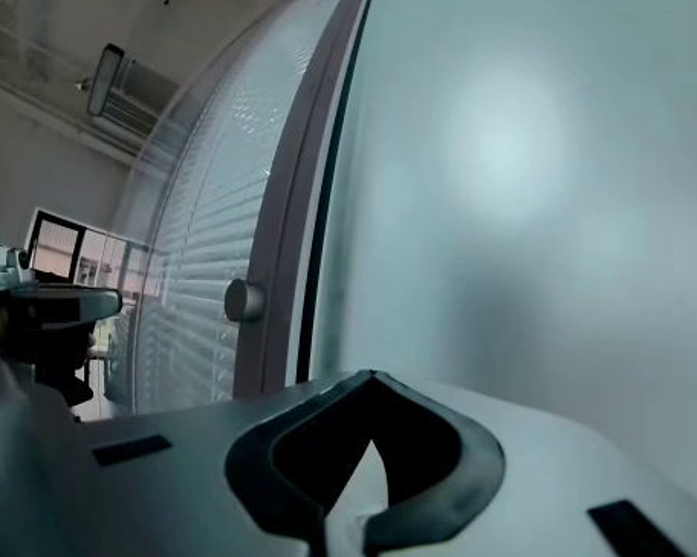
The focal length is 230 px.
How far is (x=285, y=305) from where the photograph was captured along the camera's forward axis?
0.16 metres

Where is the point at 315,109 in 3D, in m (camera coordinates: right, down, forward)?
(-0.035, -0.156, 0.185)

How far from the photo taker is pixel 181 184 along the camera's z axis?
416 millimetres

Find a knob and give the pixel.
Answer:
(243,300)

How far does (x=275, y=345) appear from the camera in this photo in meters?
0.16

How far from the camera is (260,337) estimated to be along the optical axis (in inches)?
6.50

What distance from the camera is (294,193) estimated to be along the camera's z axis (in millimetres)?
173

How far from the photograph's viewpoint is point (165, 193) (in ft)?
1.47

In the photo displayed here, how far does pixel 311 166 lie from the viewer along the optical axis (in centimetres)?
17.1

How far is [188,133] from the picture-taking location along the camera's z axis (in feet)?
1.58
